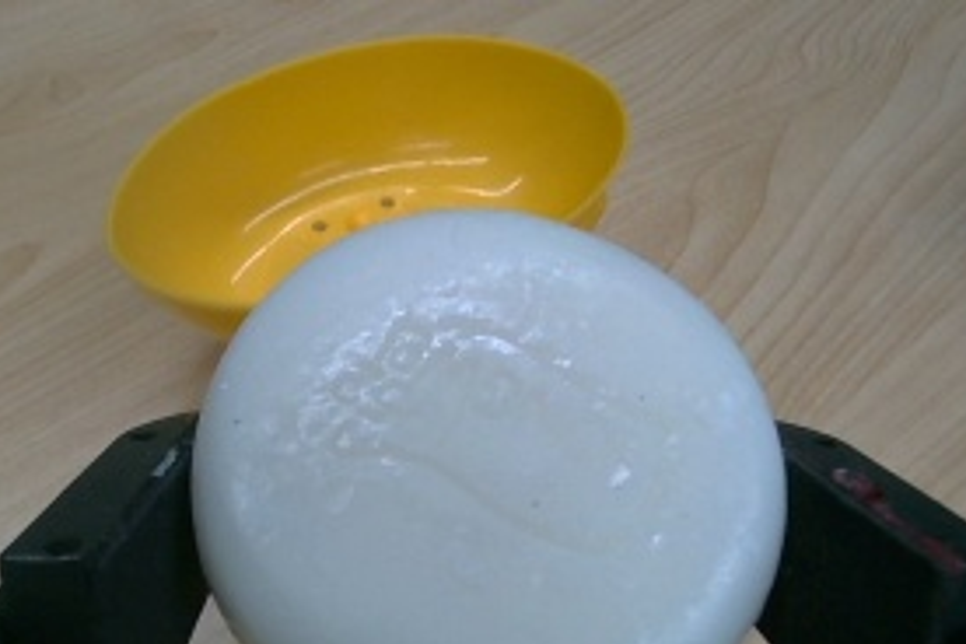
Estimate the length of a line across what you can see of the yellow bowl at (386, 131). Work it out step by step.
Real size: about 12.4 cm
Opposite edges: (114, 242), (614, 92)
Size in the image = sqrt((614 - 114)^2 + (242 - 92)^2) = 522 px
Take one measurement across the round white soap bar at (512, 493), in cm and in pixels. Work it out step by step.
Real size: about 6.0 cm
Opposite edges: (194, 493), (782, 493)
Size in the image = 782 - 194 = 588 px
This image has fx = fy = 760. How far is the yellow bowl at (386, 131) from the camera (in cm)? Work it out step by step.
Distance = focal length * real size / size in the image = 760 * 12.4 / 522 = 18.1 cm
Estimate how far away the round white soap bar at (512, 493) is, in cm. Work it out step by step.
Distance = focal length * real size / size in the image = 760 * 6.0 / 588 = 7.8 cm
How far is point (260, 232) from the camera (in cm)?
19.0
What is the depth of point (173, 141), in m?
0.168
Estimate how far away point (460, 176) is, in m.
0.203
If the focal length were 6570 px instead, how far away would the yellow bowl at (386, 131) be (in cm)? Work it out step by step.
Distance = focal length * real size / size in the image = 6570 * 12.4 / 522 = 156.1 cm
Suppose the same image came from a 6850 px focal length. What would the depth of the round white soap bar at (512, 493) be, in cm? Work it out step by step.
Distance = focal length * real size / size in the image = 6850 * 6.0 / 588 = 69.9 cm
